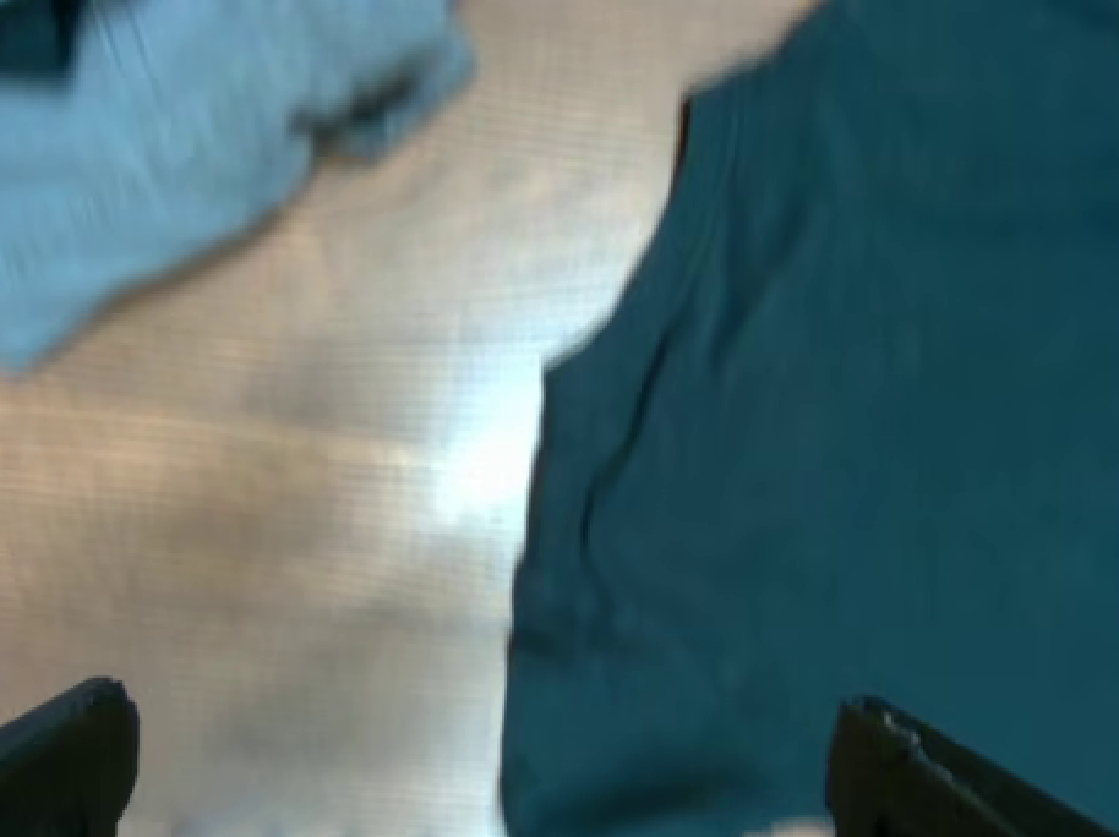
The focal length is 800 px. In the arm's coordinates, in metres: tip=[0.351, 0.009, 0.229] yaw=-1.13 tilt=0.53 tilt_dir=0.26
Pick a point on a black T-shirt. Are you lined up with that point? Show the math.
Black T-shirt: at (902, 468)
Going straight down, the gripper lands at: (424, 561)
Gap right in the image ≈ 0.212 m
Gap up in the image ≈ 0.041 m
Image right, in the arm's axes = (cos(yaw), sin(yaw)) = (cos(-1.13), sin(-1.13)) = (0.427, -0.904)
Image up, in the arm's axes = (-sin(yaw), cos(yaw)) = (0.904, 0.427)
Move = gap right × image right + gap up × image up = 0.212 × (0.427, -0.904) + 0.041 × (0.904, 0.427) = (0.128, -0.174) m
Target = tip + move = (0.351, 0.009) + (0.128, -0.174) = (0.479, -0.165) m
Distance to move = √(0.128² + (-0.174)²) = 0.216 m
Lined up (within 0.02 m)? 0.216 ≥ 0.02, so no
